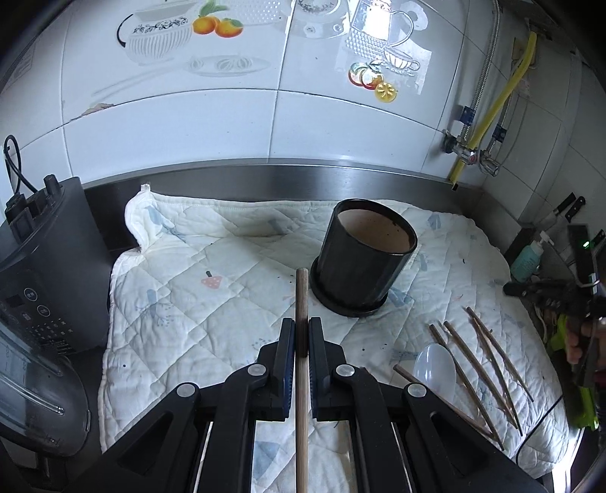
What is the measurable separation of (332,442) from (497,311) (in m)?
0.404

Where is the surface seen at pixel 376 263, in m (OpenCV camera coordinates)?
(0.075, 0.000, 0.231)

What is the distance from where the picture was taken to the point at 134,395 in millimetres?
165

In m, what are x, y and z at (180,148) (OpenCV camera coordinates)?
(-0.175, -0.164, 0.269)

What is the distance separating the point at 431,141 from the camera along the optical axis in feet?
1.276

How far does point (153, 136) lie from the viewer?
23.7cm

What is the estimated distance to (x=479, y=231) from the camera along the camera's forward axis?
52.0cm

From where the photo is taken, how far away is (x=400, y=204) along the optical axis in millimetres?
447

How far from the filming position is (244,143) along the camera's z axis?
0.302 metres

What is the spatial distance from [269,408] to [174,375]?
0.193m

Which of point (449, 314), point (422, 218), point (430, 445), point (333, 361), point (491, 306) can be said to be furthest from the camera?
point (422, 218)

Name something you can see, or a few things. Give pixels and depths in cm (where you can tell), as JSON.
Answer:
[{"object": "wooden chopstick", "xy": [302, 398]}, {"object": "black holder", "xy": [362, 261], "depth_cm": 23.5}]

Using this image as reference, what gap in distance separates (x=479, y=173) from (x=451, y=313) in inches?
18.86

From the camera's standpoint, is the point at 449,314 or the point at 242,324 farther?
the point at 449,314

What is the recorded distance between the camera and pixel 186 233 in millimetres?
322

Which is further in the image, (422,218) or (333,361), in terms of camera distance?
(422,218)

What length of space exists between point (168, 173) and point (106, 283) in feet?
0.567

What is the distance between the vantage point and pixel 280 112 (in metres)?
0.283
